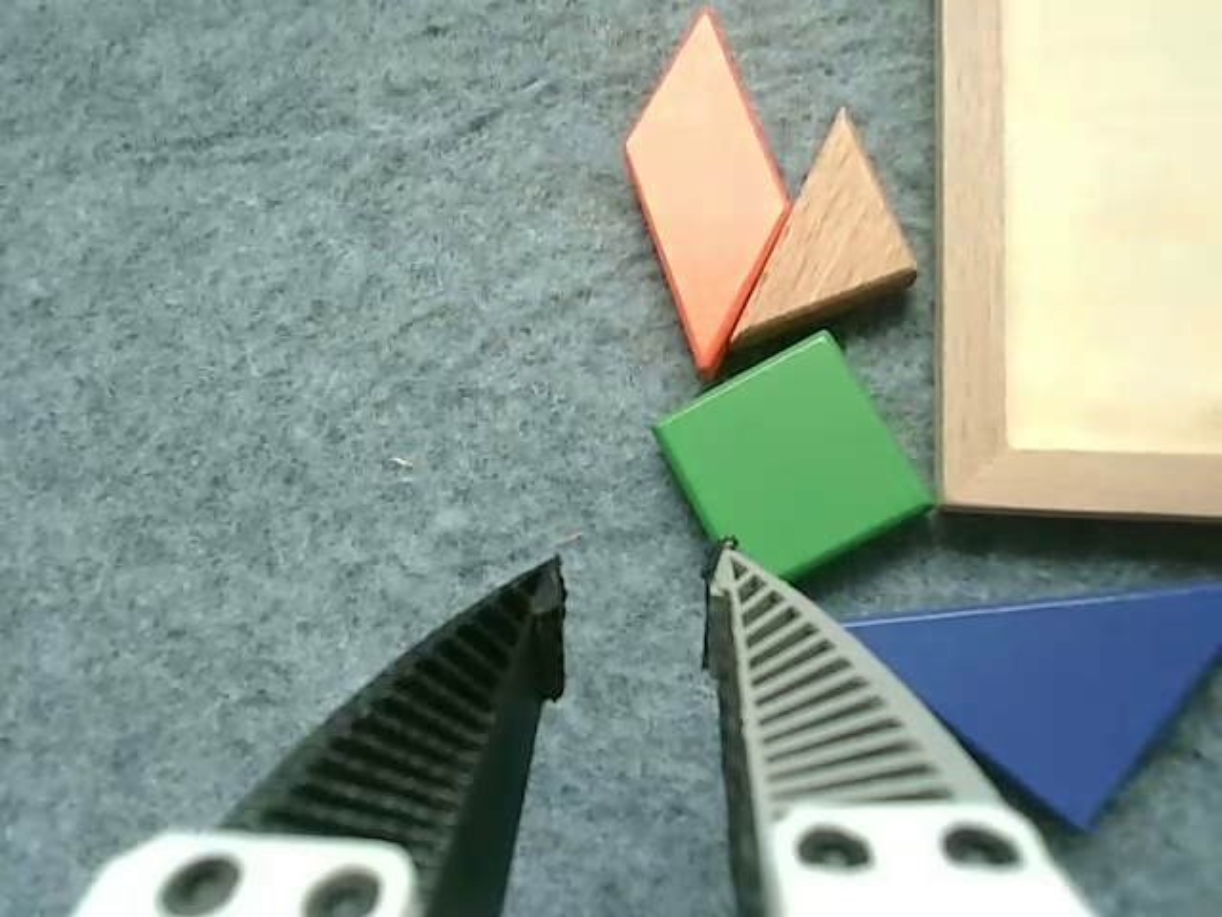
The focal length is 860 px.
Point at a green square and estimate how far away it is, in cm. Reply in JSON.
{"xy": [793, 457], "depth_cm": 14.5}
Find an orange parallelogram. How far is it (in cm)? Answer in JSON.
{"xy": [707, 182], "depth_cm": 15.9}
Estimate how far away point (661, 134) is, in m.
0.163
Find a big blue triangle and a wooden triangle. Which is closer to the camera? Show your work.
Big blue triangle: at (1041, 677), depth ~ 13.0 cm
Wooden triangle: at (825, 237), depth ~ 15.2 cm
Comparison: 13.0 < 15.2
Closer: big blue triangle
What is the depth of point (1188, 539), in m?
0.138
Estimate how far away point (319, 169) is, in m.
0.191
